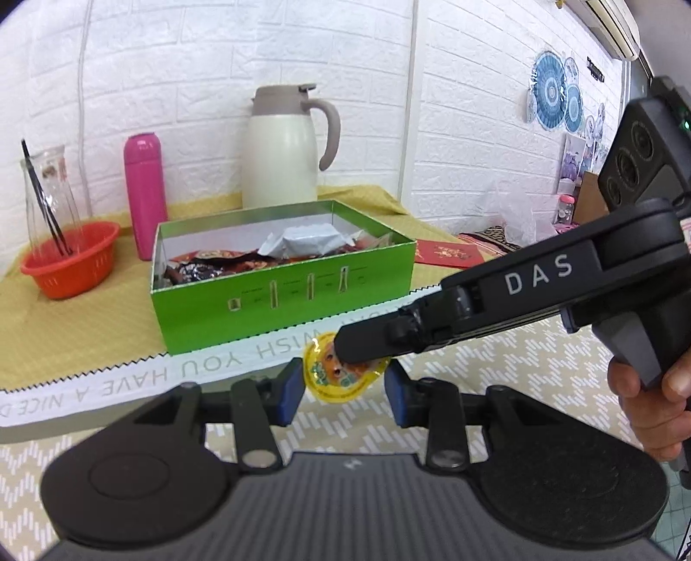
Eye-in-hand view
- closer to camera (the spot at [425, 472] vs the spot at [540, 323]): the spot at [425, 472]
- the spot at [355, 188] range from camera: 64 cm
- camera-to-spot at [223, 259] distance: 32 cm
